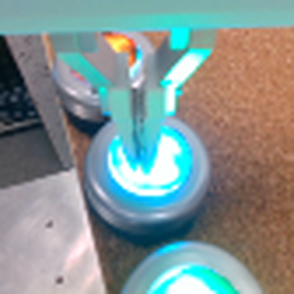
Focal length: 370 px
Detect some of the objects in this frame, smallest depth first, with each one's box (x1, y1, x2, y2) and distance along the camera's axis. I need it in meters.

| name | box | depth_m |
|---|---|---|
| round silver push light | [122, 242, 262, 294] | 0.165 |
| round silver push light | [84, 119, 210, 234] | 0.178 |
| round silver push light | [52, 32, 154, 122] | 0.220 |

